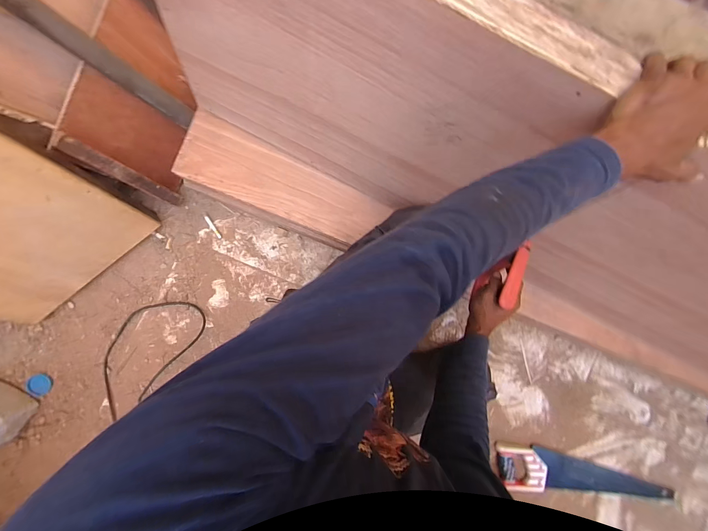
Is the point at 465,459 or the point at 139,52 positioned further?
the point at 139,52

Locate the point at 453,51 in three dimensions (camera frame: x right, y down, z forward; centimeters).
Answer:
(11.1, -23.7, 35.7)

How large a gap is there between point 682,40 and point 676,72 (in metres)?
0.656

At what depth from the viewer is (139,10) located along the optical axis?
2.198ft

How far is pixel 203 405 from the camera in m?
0.149

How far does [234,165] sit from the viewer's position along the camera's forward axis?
0.709 meters

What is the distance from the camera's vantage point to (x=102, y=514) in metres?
0.117

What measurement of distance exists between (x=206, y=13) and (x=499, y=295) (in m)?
0.639

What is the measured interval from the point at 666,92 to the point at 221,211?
854 millimetres

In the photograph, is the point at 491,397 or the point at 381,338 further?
the point at 491,397

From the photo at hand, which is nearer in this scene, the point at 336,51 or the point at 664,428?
the point at 336,51

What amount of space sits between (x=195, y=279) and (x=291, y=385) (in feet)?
2.600

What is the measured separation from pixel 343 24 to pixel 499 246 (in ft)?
1.076

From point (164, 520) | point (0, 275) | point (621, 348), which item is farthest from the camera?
point (621, 348)

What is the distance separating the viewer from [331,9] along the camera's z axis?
373 mm

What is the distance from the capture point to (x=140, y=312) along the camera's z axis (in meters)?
0.860

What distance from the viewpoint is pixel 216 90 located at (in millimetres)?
608

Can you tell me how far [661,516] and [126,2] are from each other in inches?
73.04

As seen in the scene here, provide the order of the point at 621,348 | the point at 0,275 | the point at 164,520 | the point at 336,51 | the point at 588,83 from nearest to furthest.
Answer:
the point at 164,520 → the point at 588,83 → the point at 336,51 → the point at 0,275 → the point at 621,348

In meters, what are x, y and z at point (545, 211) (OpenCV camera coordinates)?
(0.160, -0.045, 0.269)

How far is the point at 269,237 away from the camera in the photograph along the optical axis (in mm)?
866

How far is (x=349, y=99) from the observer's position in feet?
1.582

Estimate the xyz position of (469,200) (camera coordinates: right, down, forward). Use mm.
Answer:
(94, -53, 260)
